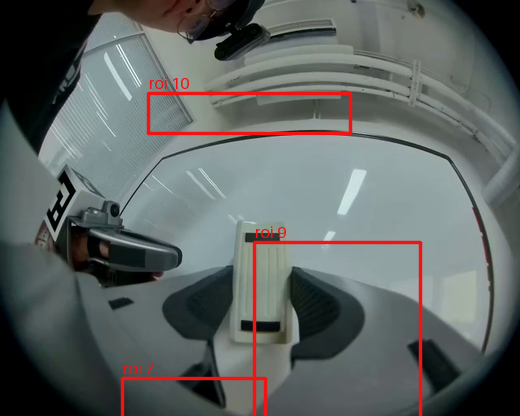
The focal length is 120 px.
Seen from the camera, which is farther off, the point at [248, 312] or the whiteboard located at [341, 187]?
whiteboard located at [341, 187]

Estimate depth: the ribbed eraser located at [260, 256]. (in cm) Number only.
10.0

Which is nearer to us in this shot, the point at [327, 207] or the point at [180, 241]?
point at [327, 207]

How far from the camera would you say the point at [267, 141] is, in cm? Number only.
30.4

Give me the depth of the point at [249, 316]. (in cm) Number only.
7.9

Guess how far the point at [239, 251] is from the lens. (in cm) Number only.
10.1

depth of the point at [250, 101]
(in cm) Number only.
136.6

